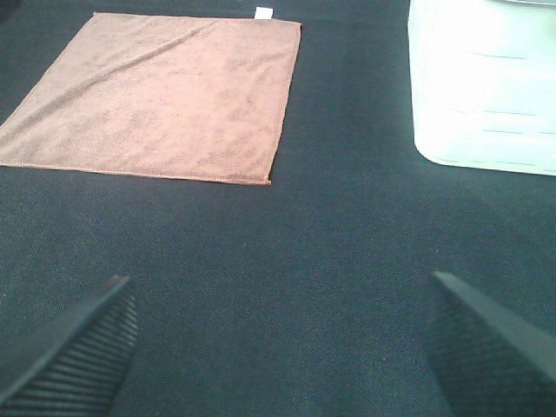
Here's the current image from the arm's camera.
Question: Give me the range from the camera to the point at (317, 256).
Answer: It's 0.397 meters away.

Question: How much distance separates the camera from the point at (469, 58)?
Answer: 0.362 meters from the camera.

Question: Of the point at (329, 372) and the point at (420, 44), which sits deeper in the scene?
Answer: The point at (420, 44) is further.

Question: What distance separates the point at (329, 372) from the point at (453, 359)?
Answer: It's about 0.253 meters.

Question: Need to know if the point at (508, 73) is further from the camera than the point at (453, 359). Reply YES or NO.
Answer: YES

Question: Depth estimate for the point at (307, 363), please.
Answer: It's roughly 0.340 meters from the lens.

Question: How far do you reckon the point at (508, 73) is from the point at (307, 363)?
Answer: ~0.286 meters

